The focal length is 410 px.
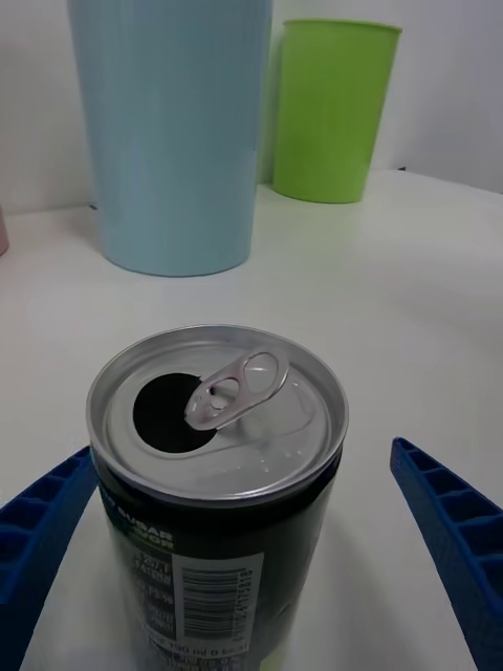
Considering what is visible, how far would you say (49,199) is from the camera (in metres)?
0.515

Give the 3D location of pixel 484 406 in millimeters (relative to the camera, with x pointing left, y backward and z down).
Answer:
(-140, -244, 41)

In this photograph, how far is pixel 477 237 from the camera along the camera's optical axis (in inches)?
20.90

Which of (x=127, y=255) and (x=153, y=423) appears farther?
(x=127, y=255)

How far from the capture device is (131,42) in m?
0.277

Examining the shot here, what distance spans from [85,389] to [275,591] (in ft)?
0.606

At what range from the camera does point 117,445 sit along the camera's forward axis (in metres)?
0.076

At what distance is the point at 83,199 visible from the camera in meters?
0.541

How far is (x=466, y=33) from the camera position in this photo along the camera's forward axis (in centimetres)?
83.6

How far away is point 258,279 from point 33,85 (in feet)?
1.110

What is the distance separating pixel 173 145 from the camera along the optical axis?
12.34 inches

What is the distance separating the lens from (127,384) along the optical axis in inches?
3.54

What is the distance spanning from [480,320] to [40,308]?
0.351m

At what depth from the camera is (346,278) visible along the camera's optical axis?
39.6 centimetres

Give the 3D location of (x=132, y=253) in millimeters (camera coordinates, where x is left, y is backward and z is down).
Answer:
(105, -368, -76)

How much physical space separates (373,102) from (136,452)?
63.1 cm

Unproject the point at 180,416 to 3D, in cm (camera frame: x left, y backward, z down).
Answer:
(1.4, -8.5, 1.6)

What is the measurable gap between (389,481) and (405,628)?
63 mm

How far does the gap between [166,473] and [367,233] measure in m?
0.499

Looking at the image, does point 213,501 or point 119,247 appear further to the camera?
point 119,247

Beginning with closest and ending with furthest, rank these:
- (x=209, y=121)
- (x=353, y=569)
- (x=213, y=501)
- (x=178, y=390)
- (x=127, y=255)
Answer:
(x=213, y=501) → (x=178, y=390) → (x=353, y=569) → (x=209, y=121) → (x=127, y=255)

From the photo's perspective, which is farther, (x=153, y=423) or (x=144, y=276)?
(x=144, y=276)

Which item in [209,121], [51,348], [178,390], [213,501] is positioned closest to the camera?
[213,501]
